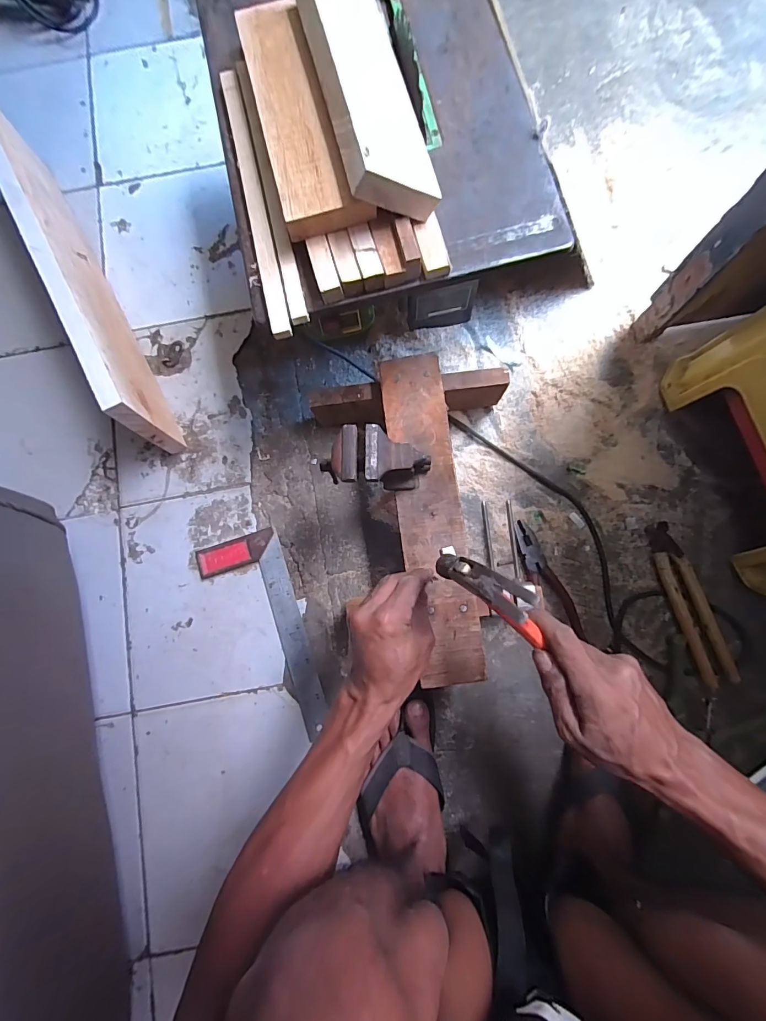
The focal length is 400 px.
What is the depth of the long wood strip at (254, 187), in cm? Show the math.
Opposite edges: (225, 71), (282, 338)
Real span ≈ 28.8 cm
Span in the image = √((282 − 225)² + (338 − 71)²) = 273 px
Depth = focal length × real span / span in the image = 400 × 28.8 / 273 = 42.2 cm
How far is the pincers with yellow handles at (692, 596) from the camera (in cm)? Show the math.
Opposite edges: (647, 525), (718, 688)
Real span ≈ 24.5 cm
Span in the image = √((718 − 647)² + (688 − 525)²) = 178 px
Depth = focal length × real span / span in the image = 400 × 24.5 / 178 = 55.1 cm
